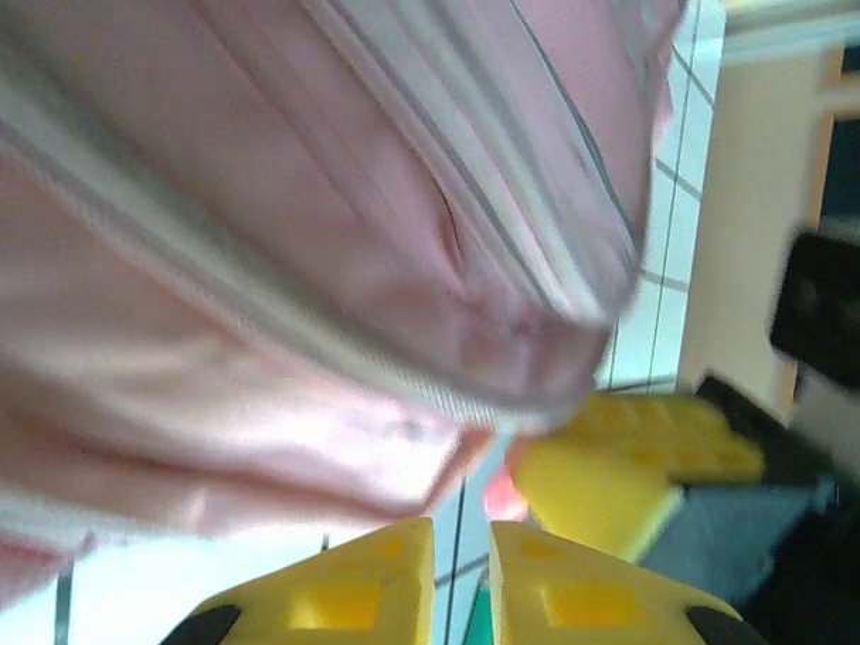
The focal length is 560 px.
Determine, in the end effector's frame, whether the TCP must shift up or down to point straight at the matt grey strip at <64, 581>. Down
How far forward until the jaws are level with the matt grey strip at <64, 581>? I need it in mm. ~47 mm
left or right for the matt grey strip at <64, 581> Left
